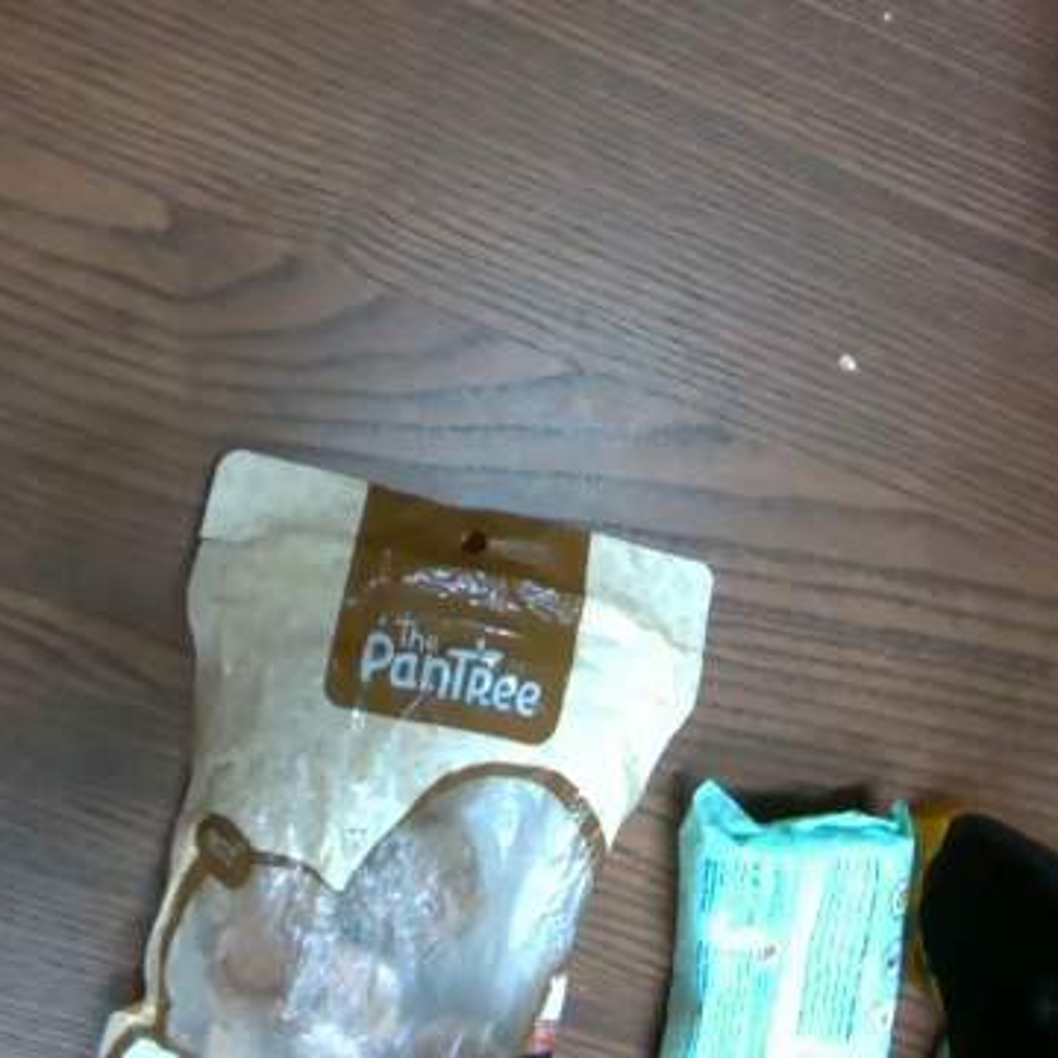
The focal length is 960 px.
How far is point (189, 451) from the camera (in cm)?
28.6
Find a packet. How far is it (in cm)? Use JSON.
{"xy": [797, 886], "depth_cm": 28.9}
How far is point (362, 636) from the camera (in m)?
0.267
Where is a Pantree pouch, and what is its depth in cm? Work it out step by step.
Pixel: (451, 650)
Endpoints: (196, 758), (608, 837)
Apparent span = √((608 − 196)² + (837 − 758)²) = 420 px
True span ≈ 12.6 cm
Depth = focal length × true span ÷ apparent span = 960 × 12.6 ÷ 420 = 28.8 cm
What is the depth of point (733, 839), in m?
0.289
